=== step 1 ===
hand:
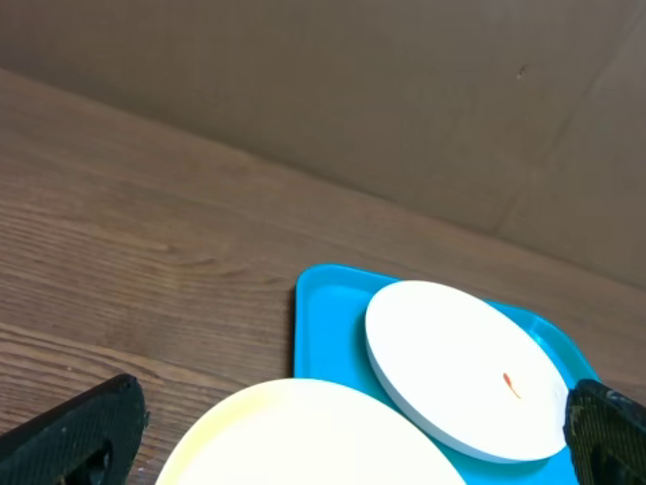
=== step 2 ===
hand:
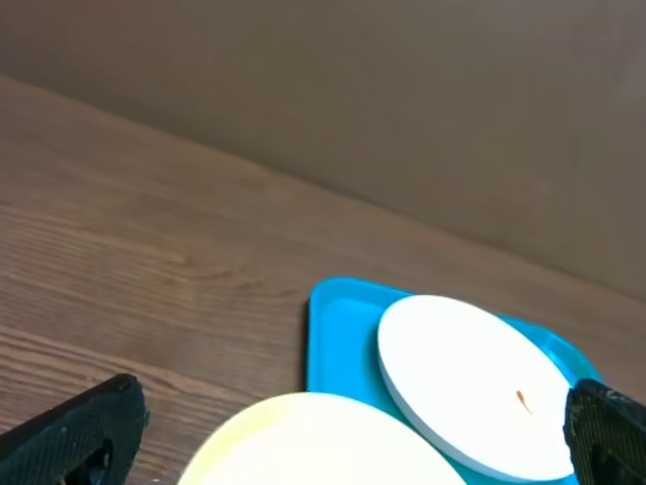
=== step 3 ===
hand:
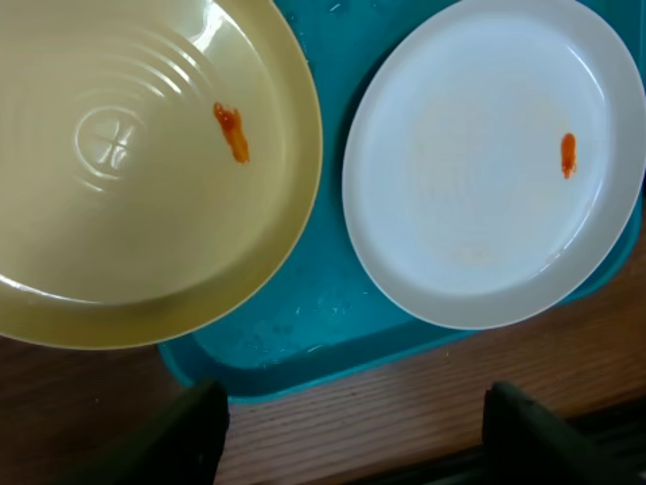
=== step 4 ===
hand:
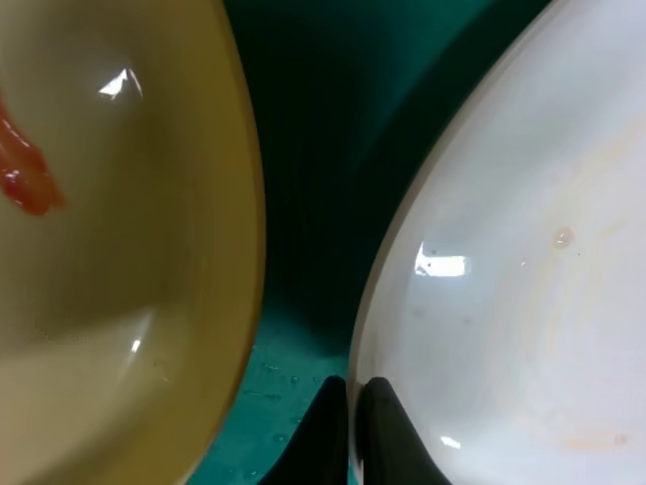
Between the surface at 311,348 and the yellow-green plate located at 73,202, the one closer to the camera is the yellow-green plate located at 73,202.
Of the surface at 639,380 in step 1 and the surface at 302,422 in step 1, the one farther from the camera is the surface at 639,380 in step 1.
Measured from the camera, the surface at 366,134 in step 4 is eight centimetres away.
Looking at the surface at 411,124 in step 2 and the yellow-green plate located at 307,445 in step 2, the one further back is the surface at 411,124 in step 2.
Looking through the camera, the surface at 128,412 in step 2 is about nine centimetres away.
